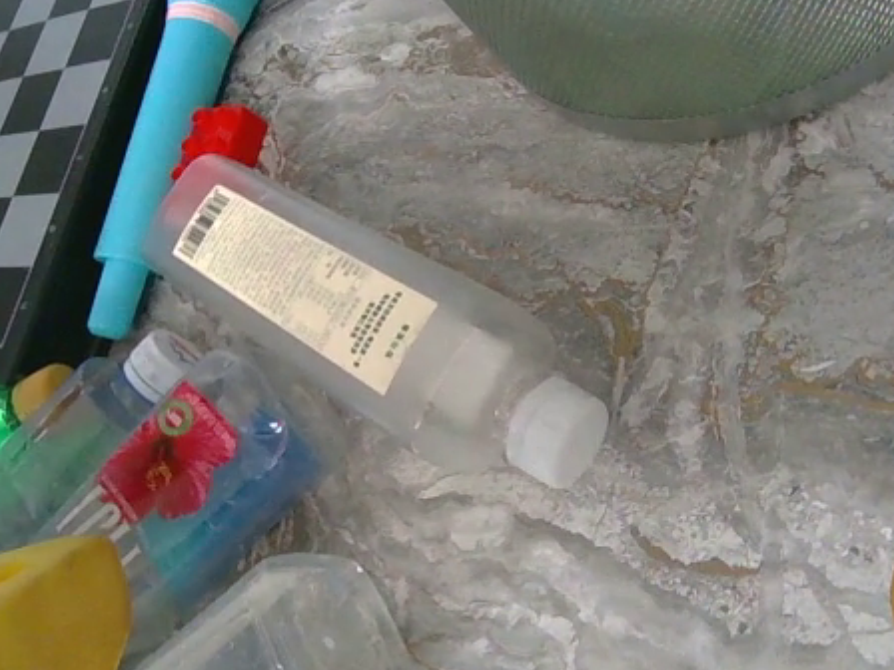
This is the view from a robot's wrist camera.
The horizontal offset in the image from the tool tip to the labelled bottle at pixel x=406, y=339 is 3.0 cm left.
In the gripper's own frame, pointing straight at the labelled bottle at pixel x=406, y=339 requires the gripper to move down.
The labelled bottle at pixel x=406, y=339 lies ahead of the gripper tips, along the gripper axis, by 13.9 cm.
